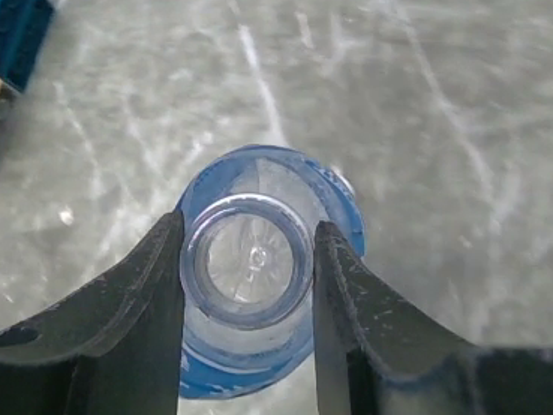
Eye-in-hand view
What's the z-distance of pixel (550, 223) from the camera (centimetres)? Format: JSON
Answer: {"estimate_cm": 37.8}
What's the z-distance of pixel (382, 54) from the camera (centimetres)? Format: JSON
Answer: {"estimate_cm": 39.1}
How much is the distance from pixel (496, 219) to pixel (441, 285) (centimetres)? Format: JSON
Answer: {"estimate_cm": 5.6}
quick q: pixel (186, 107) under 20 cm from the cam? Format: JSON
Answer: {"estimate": false}
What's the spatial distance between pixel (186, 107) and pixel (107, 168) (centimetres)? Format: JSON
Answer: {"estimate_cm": 6.6}
